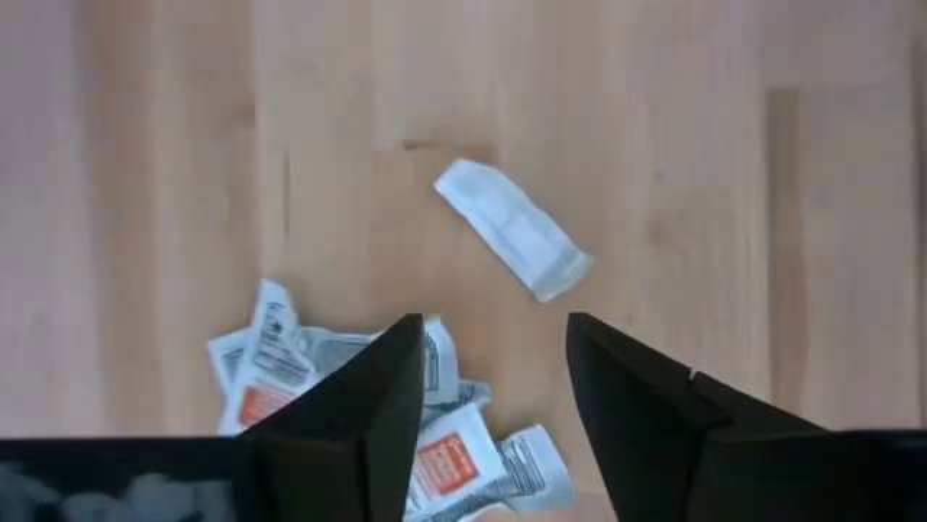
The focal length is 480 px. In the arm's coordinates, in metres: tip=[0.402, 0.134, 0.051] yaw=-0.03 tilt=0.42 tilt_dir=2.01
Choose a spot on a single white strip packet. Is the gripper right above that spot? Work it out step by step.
Single white strip packet: pixel (514, 234)
Spot straight below the gripper: (523, 314)
Offset right in the picture ≈ -0.003 m
Offset up in the picture ≈ 0.027 m
Picture right, in the arm's axes = (cos(yaw), sin(yaw)) = (cos(-0.03), sin(-0.03)) = (1.000, -0.030)
Picture up, in the arm's axes = (-sin(yaw), cos(yaw)) = (0.030, 1.000)
Move = offset right × picture right + offset up × picture up = -0.003 × (1.000, -0.030) + 0.027 × (0.030, 1.000) = (-0.002, 0.027) m
New position = tip + move = (0.402, 0.134) + (-0.002, 0.027) = (0.400, 0.161) m
Length of the move = √((-0.002)² + 0.027²) = 0.027 m
Lined up (within 0.02 m)? 0.027 ≥ 0.02, so no
